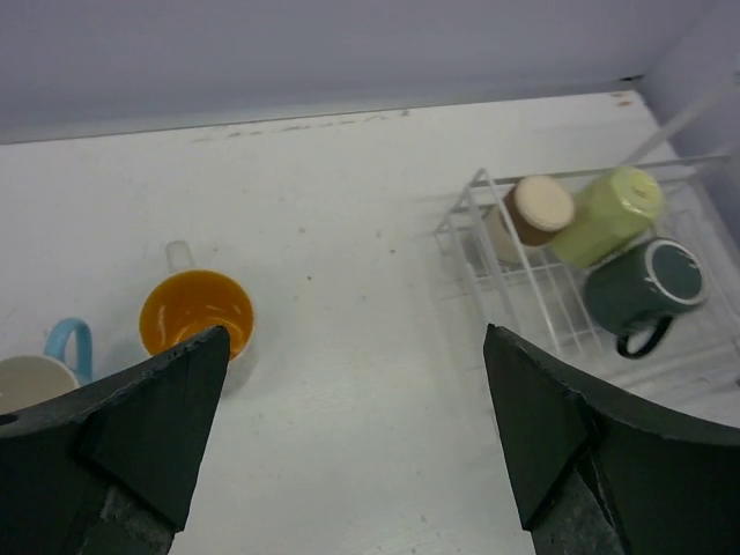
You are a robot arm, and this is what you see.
Which one is deeper in the image, point (594, 195) or point (481, 86)?
=> Given point (481, 86) and point (594, 195), the farther one from the lens is point (481, 86).
How far into the scene is point (253, 57), counting from the camera? In meters, please.
=> Point (253, 57) has a depth from the camera of 0.510 metres.
Estimate the distance between the camera and point (103, 227). In meters, please.
=> In this image, the depth of point (103, 227) is roughly 0.467 metres.
